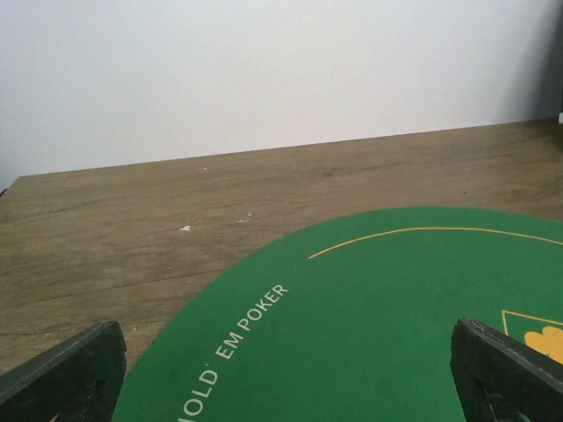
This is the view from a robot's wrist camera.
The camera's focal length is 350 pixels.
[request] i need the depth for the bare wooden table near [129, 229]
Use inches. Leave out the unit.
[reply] 13.5
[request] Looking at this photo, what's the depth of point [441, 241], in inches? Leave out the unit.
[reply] 12.1
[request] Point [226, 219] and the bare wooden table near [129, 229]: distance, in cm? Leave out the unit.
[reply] 9.4
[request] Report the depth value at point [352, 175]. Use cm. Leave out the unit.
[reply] 41.7
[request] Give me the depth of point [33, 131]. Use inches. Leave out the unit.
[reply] 16.9
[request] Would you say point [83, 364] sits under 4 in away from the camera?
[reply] Yep
